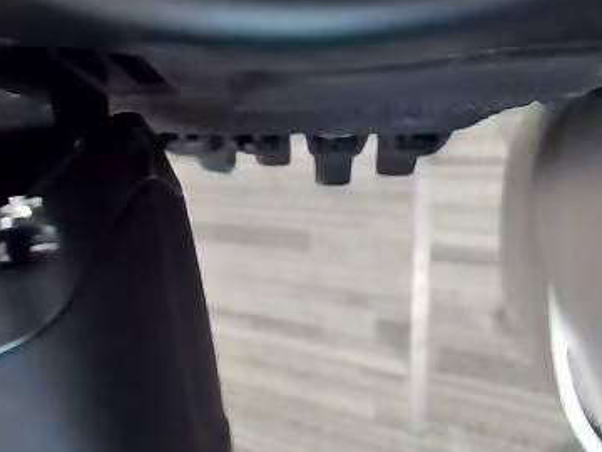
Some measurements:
Let me know the depth of the surface at (524, 414). 68.6 cm
What distance separates the surface at (86, 4) from the camera? 4.8 cm
Give me the range from the camera to the surface at (465, 332). 70.0 cm
Work out which of the surface at (142, 394) and the surface at (474, 235) is closer to the camera. The surface at (142, 394)
Out of the surface at (474, 268) and the surface at (64, 191), which one is the farther away? The surface at (474, 268)
